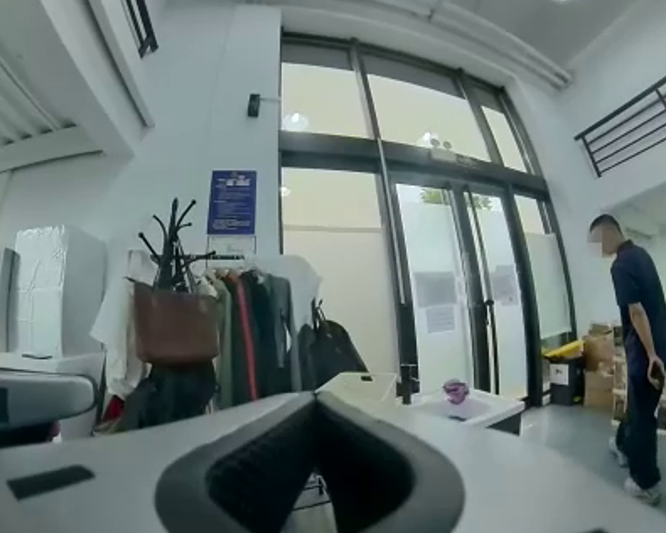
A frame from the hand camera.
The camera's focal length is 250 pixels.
estimated depth of point (343, 43) (cm): 258.3
the sink distance from lens (cm): 86.0
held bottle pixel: Not in view.
point (235, 346) distance from viewpoint (cm): 100.8
